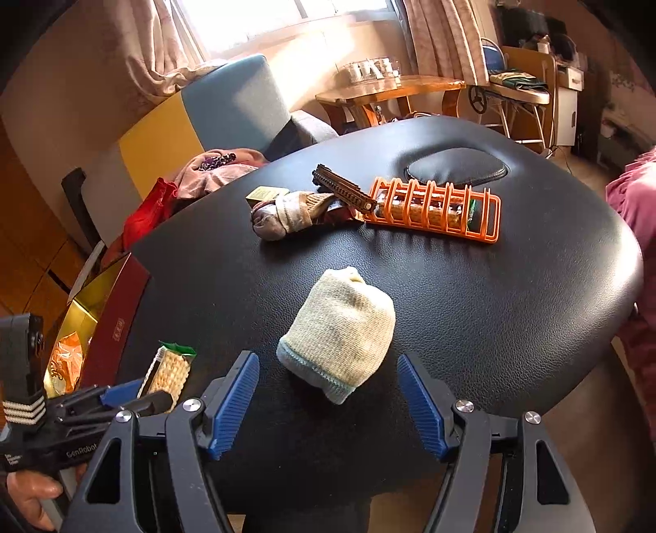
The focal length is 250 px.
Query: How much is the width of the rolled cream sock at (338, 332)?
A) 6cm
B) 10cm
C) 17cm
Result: A
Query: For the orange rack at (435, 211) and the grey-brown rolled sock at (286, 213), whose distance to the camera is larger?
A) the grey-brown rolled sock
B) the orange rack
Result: A
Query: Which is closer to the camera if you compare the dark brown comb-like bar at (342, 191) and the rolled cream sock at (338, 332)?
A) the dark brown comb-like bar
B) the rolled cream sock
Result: B
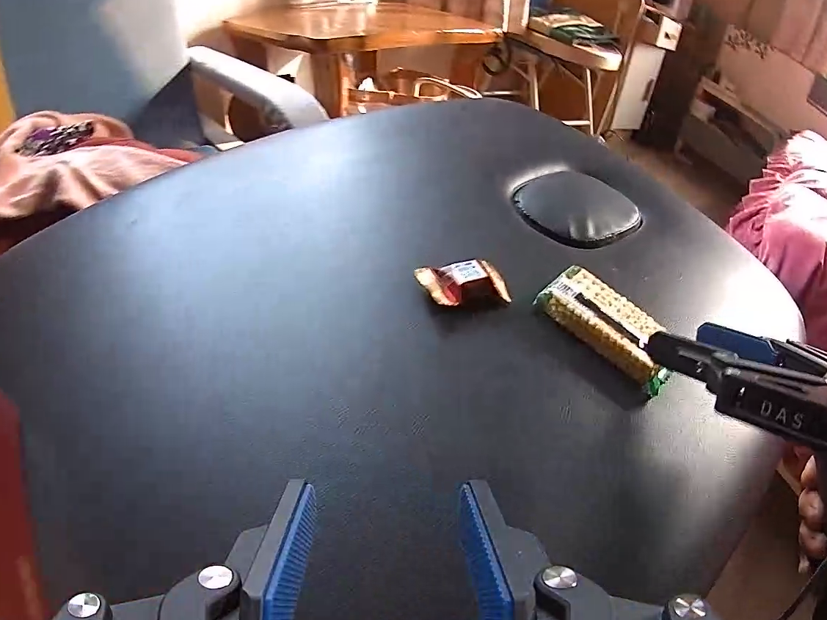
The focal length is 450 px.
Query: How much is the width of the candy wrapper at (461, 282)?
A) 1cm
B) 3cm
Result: B
